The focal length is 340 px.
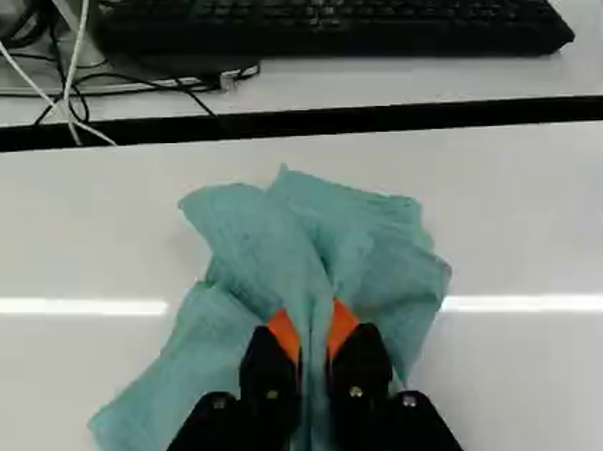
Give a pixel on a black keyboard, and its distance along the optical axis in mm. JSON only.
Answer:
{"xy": [341, 17], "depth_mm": 339}

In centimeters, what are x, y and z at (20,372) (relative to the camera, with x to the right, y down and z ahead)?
(-17.5, 9.2, 20.7)

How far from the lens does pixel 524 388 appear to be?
0.184m

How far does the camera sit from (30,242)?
0.853 ft

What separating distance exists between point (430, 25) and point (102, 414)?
0.392 metres

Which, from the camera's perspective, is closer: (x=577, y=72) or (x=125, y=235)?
(x=125, y=235)

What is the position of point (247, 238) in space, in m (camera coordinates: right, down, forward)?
(-0.030, 0.008, 0.188)

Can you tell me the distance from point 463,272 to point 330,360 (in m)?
0.144

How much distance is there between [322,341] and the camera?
0.432 ft

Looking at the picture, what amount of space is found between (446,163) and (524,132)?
79mm

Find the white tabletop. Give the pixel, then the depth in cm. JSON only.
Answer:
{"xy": [585, 444], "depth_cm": 16.6}

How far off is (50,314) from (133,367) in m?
0.074

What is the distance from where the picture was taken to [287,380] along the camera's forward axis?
0.112m

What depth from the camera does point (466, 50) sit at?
0.335m

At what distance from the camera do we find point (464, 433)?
17.4cm

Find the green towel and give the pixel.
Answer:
(333,228)

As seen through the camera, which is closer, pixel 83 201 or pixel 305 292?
pixel 305 292

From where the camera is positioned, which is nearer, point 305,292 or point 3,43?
point 305,292

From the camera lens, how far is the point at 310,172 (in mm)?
279

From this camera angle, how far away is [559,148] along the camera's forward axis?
0.915 feet
